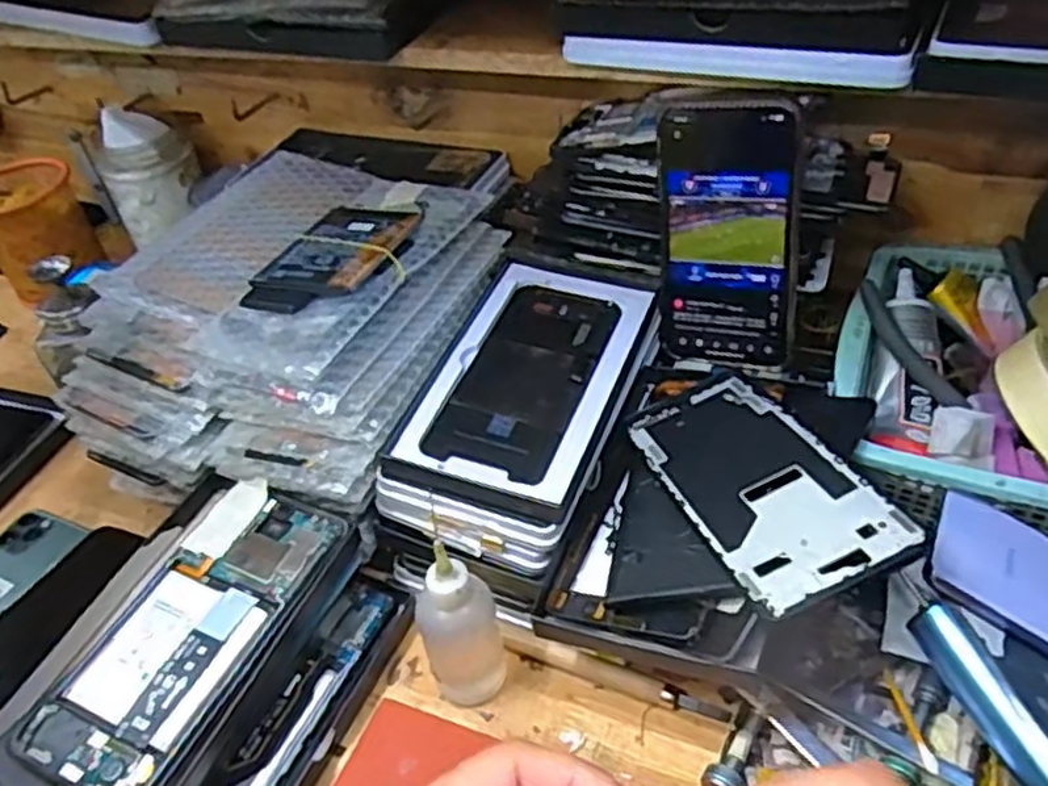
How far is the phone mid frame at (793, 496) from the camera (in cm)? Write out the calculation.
Opposite edges: (656, 406), (858, 582)
True size: about 12.6 cm
Size in pixels = sqrt((858 - 656)^2 + (582 - 406)^2) = 268 px
Focal length: about 850 px
Distance = focal length * true size / size in pixels = 850 * 12.6 / 268 = 40.0 cm
